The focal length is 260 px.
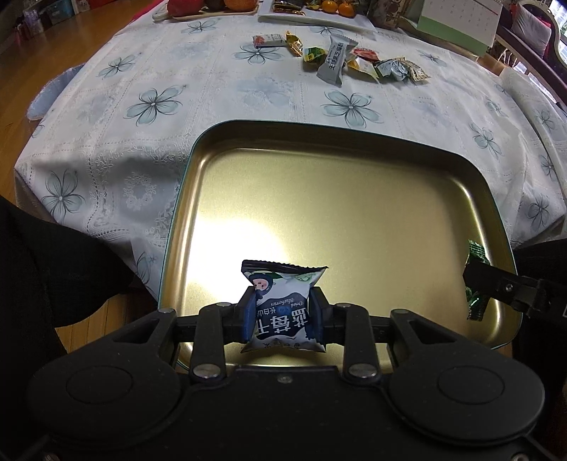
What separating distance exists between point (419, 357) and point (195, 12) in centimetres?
66.3

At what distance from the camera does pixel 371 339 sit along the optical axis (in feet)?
0.245

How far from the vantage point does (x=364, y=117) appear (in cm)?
29.2

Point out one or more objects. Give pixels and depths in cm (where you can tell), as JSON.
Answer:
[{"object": "gold metal tray", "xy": [354, 170], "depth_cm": 25.0}, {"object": "blue-and-white dried-blueberry packet", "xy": [281, 304], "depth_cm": 13.6}, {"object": "floral white tablecloth", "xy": [247, 95], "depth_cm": 29.4}, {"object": "desk calendar", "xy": [457, 25]}]

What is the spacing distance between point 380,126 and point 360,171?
0.299ft

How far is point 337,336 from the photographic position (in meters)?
0.101

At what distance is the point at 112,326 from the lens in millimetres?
425

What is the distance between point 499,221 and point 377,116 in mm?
194

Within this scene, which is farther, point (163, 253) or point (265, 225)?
point (163, 253)

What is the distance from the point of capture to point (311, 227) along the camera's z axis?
220mm

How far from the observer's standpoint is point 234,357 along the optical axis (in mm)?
168

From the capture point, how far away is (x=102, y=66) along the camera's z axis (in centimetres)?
32.2

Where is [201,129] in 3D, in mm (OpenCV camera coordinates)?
(-92, -110, 260)

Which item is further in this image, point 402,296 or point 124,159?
point 124,159

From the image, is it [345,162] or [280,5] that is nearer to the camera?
[345,162]

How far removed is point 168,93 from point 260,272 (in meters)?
0.287

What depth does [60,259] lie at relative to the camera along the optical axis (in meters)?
0.155

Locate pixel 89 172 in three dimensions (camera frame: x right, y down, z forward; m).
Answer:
(-0.234, -0.070, 0.245)
